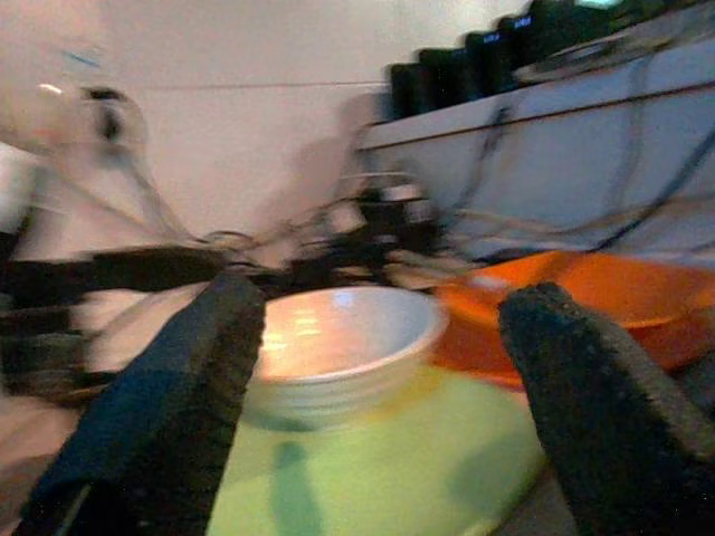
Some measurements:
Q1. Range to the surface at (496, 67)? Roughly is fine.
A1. Approximately 0.65 m.

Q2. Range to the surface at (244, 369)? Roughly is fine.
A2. Approximately 0.09 m.

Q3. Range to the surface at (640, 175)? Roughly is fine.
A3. Approximately 0.45 m.

